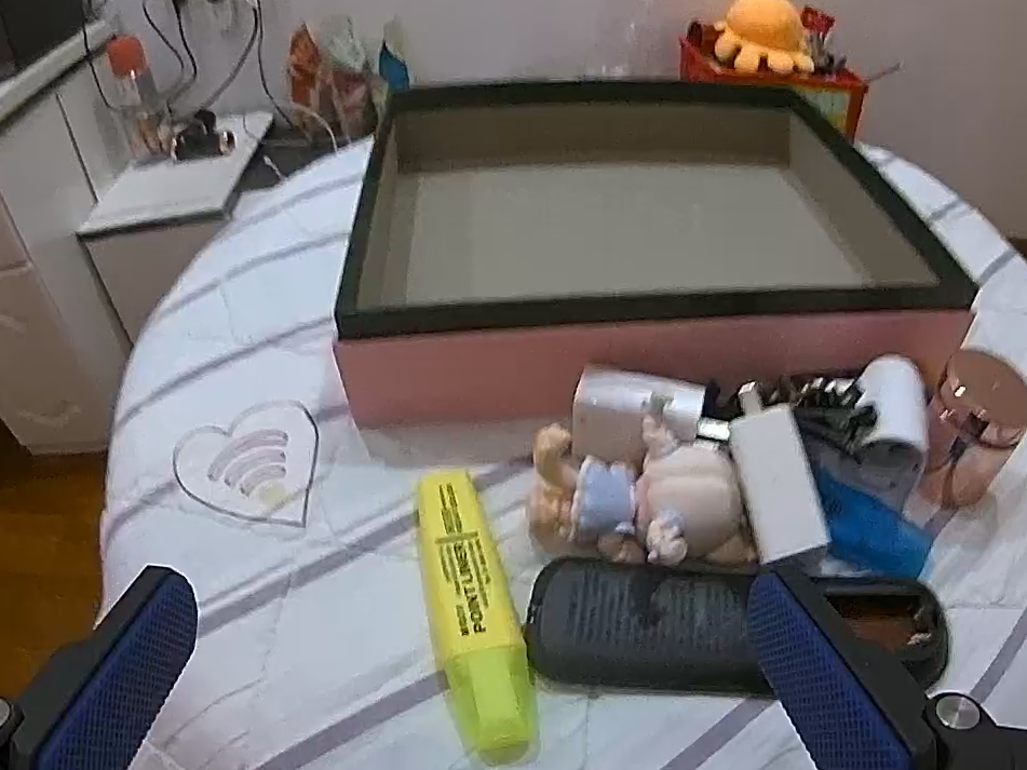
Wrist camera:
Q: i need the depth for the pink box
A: 0.373m
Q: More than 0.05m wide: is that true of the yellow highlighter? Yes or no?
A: no
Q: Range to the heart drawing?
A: 0.265m
